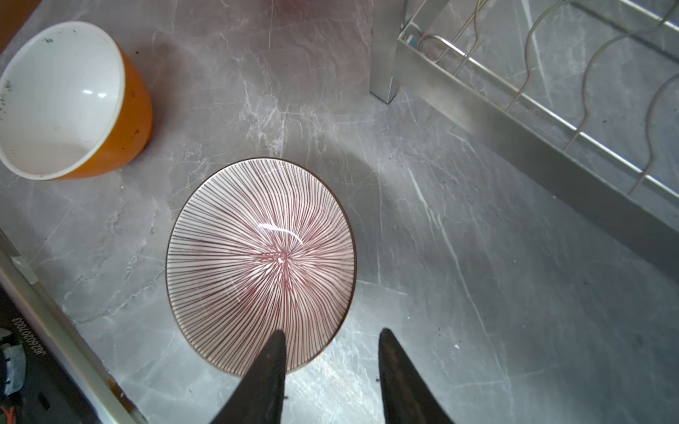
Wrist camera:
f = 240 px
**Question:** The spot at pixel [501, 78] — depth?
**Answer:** 188 mm.

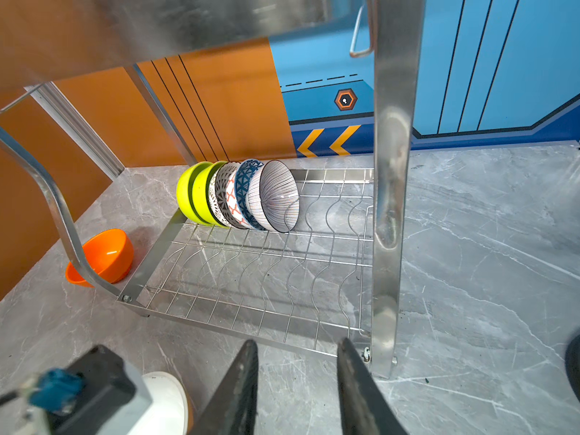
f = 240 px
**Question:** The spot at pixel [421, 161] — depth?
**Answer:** 493 mm.

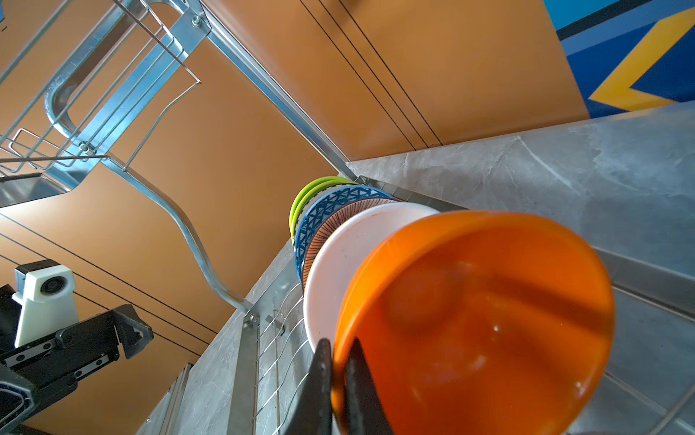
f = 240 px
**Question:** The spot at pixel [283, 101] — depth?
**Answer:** 713 mm.

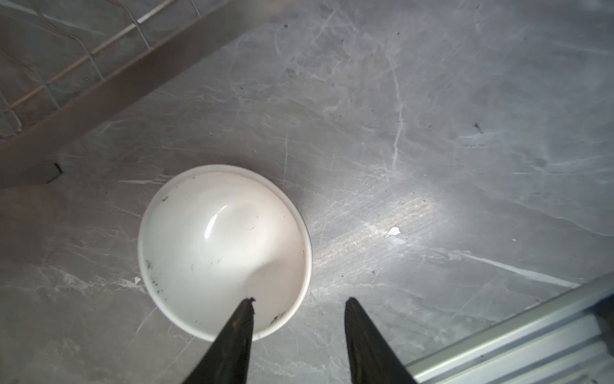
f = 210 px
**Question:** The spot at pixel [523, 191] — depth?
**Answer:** 183 mm.

